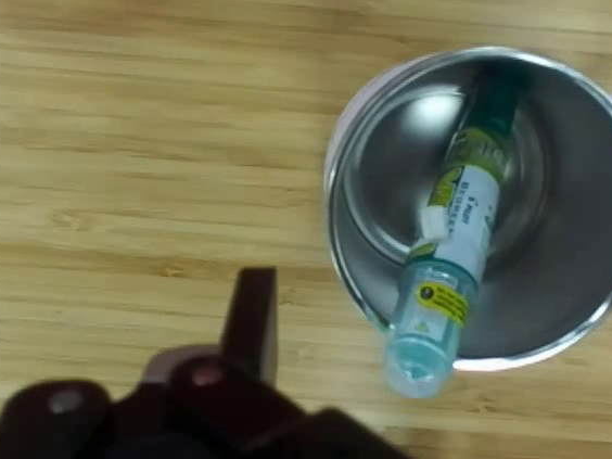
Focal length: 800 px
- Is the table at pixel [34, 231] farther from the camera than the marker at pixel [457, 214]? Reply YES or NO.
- YES
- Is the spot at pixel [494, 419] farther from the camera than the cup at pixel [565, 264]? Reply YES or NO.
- YES
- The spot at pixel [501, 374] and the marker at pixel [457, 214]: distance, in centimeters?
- 11.8 centimeters
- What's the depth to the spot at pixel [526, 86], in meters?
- 0.252 meters
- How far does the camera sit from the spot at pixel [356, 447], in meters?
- 0.093 meters
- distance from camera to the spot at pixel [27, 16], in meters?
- 0.300 meters
